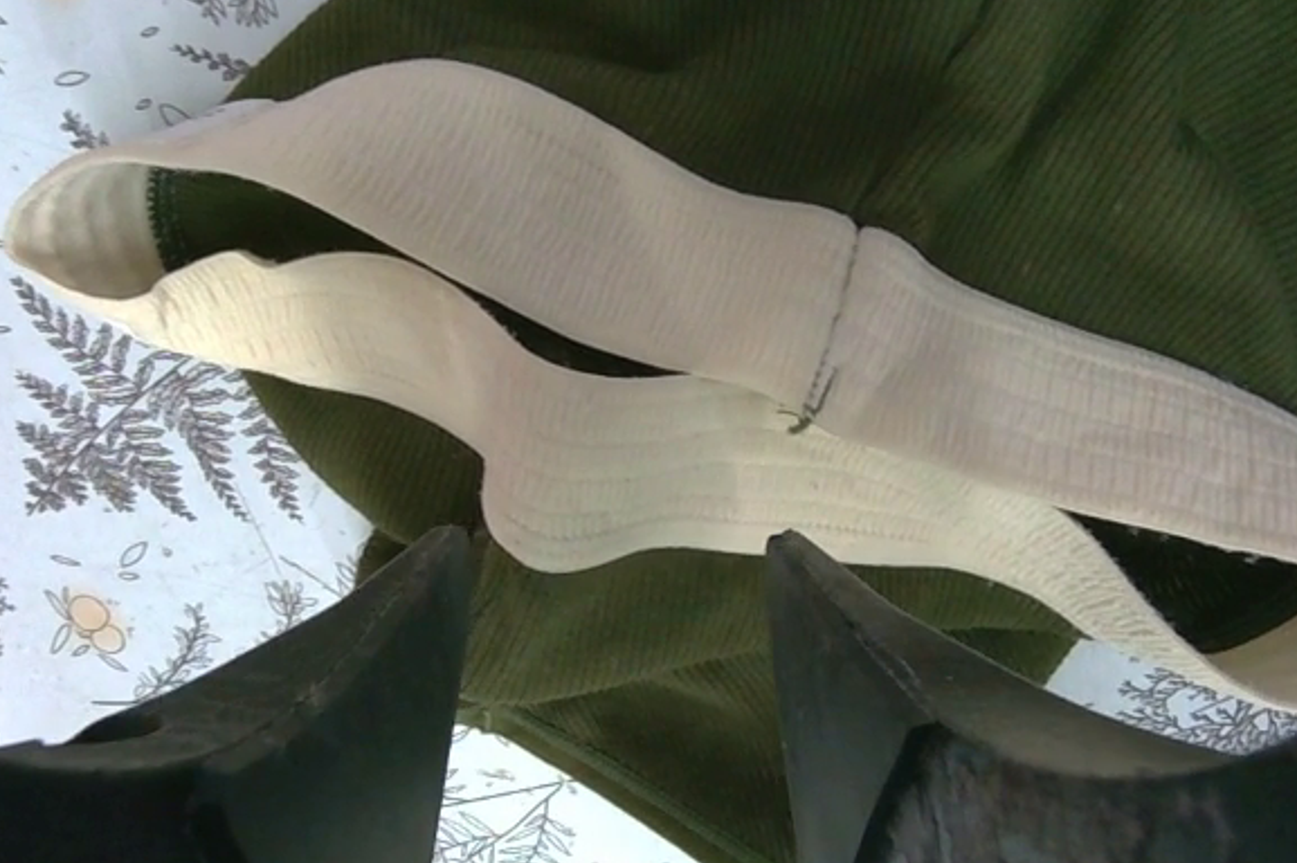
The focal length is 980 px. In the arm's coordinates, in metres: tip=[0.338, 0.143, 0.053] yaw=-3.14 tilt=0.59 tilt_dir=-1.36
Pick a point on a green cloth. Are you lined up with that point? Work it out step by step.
Green cloth: at (1145, 88)
Spot straight below the gripper: (622, 527)
Offset right in the image ≈ 0.079 m
Offset up in the image ≈ 0.069 m
Image right, in the arm's axes = (cos(yaw), sin(yaw)) = (cos(-3.14), sin(-3.14)) = (-1.000, -0.002)
Image up, in the arm's axes = (-sin(yaw), cos(yaw)) = (0.002, -1.000)
Move = offset right × image right + offset up × image up = 0.079 × (-1.000, -0.002) + 0.069 × (0.002, -1.000) = (-0.079, -0.069) m
New position = tip + move = (0.338, 0.143) + (-0.079, -0.069) = (0.259, 0.074) m
Length of the move = √((-0.079)² + (-0.069)²) = 0.105 m
Lined up (within 0.02 m)? 0.105 ≥ 0.02, so no
